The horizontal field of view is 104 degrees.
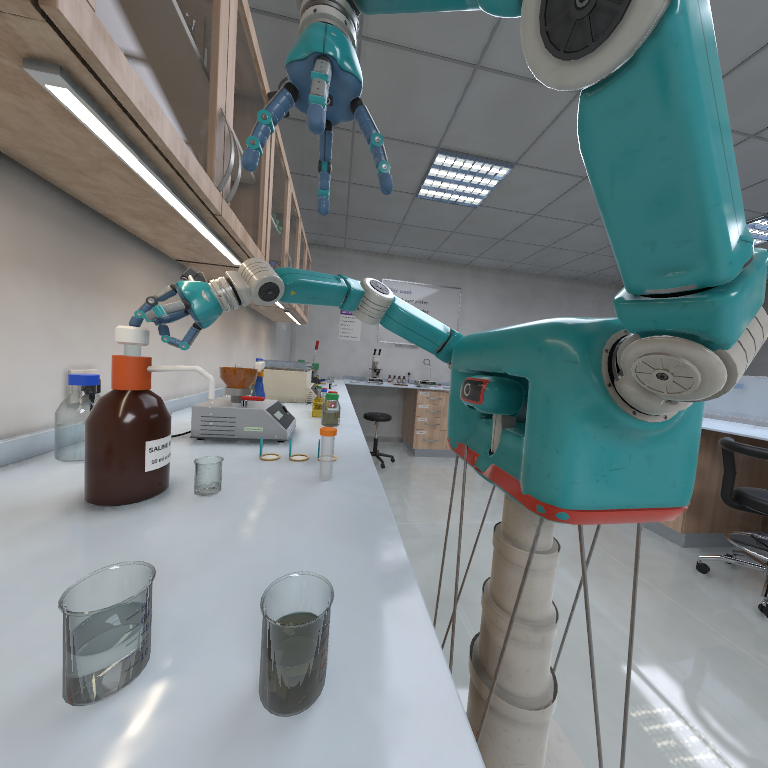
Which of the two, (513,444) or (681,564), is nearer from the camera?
(513,444)

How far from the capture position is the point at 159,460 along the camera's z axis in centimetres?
50.6

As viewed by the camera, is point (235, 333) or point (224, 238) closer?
point (224, 238)

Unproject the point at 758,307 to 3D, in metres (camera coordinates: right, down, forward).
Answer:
(0.344, -0.070, 0.275)

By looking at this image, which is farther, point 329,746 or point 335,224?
point 335,224

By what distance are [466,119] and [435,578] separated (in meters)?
2.731

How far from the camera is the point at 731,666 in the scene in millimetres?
1248

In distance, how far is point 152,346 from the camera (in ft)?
3.438

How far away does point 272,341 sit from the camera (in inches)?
117.12

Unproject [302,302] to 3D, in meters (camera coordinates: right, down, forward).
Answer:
(-0.176, -0.176, 0.646)

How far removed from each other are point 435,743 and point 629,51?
483 millimetres

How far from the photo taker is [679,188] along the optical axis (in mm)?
227

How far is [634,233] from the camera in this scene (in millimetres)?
263

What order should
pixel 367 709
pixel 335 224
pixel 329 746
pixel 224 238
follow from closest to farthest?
pixel 329 746 → pixel 367 709 → pixel 224 238 → pixel 335 224

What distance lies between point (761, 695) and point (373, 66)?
3.252 meters

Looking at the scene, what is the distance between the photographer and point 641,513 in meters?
0.409

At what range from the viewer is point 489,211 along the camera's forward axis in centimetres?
291.3

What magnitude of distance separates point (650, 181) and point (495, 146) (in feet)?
7.957

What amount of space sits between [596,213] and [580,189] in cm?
50.1

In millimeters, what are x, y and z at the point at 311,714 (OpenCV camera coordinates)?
(-52, 237, 214)

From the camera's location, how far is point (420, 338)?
80.6cm

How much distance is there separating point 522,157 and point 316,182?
5.507ft

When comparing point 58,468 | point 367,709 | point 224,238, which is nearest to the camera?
point 367,709
